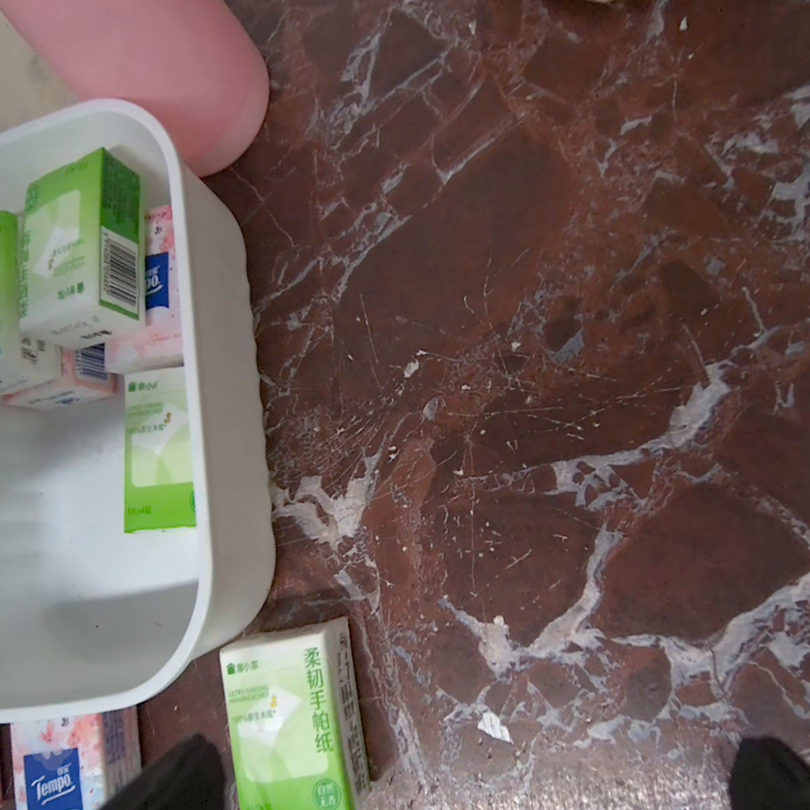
If the green packet at (288, 674) is pushed straight away from the barcode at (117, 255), which way does the green packet at (288, 674) slide in the image, left or right?
right
In the camera's view, should the gripper head right or left to get from the green packet at (288, 674) to the barcode?
left
If a waterline drawn on the image rose steadily from its bottom edge, which of the barcode or the green packet at (288, 674) would it reach last?
the barcode
If your eyes travel down the frame, which of the bottle at (139, 35) or the barcode is the final one they meet?
the barcode
